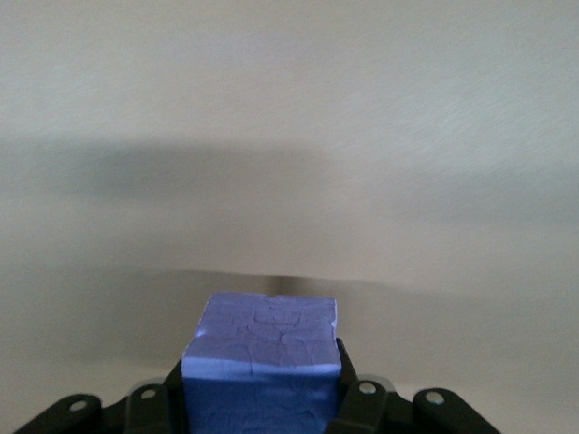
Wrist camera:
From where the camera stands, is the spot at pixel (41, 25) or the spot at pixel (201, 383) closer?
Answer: spot at pixel (201, 383)
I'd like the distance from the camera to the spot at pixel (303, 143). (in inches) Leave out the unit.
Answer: 7.7
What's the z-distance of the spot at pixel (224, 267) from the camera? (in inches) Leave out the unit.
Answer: 8.3
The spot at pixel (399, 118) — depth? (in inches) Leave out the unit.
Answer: 7.6
